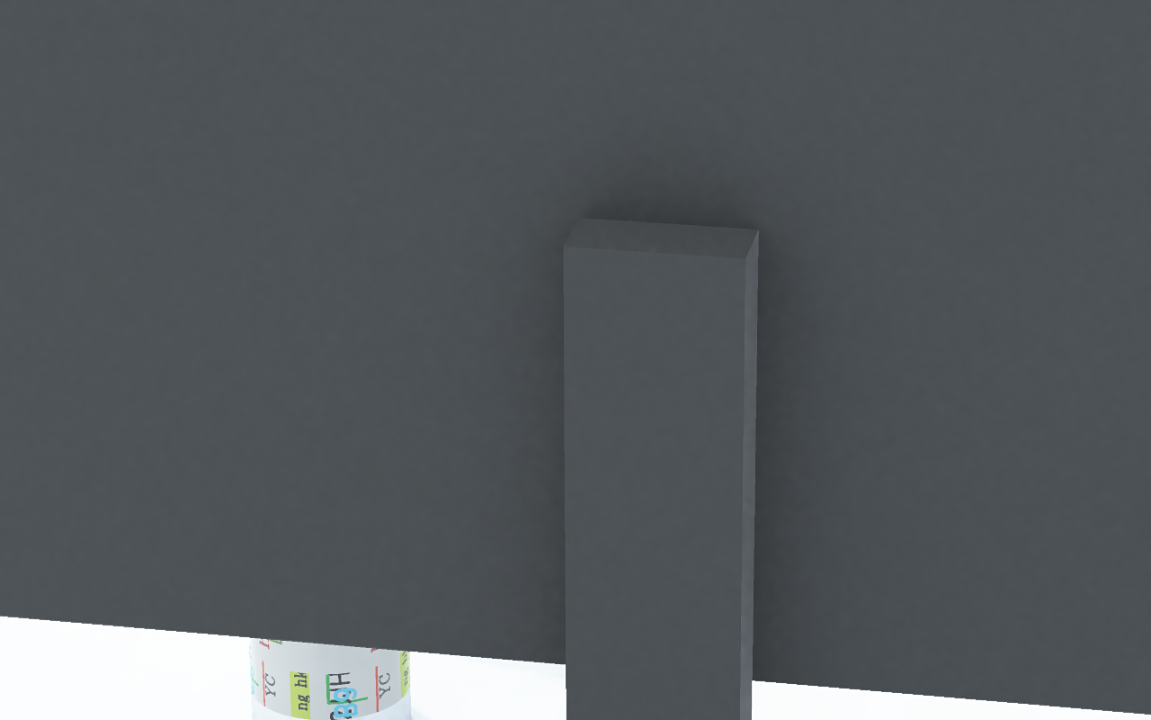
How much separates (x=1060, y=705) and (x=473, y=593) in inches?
7.41

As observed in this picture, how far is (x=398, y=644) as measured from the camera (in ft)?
4.264

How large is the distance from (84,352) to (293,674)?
0.814 ft

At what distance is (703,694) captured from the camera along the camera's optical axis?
1.255 m

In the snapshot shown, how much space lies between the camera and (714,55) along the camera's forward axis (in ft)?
3.949

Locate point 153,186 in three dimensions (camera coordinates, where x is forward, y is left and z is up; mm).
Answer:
(1256, 131, 54)

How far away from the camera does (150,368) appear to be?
1.280m

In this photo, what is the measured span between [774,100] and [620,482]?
126 mm

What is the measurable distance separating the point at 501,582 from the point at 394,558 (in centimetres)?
3.5

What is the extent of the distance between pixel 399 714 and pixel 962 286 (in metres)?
0.383

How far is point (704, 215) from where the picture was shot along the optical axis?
1.224m

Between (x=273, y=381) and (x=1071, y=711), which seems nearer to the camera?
(x=273, y=381)

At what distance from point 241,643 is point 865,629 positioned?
1.300 feet

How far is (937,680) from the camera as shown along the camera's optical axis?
1267 millimetres

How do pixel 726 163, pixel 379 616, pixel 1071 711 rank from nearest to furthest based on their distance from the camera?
pixel 726 163, pixel 379 616, pixel 1071 711

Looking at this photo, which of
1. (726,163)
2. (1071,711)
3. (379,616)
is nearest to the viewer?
(726,163)

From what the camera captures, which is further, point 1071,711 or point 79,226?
point 1071,711

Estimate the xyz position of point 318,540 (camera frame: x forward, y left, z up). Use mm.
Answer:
(1291, 82, -57)

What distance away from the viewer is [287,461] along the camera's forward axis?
50.50 inches

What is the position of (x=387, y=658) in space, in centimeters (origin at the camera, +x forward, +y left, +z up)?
(150.0, 7.0, -11.0)

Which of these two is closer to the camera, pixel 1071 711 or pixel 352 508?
pixel 352 508

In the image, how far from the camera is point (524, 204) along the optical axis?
1.234m

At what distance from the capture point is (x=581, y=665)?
126.0 centimetres
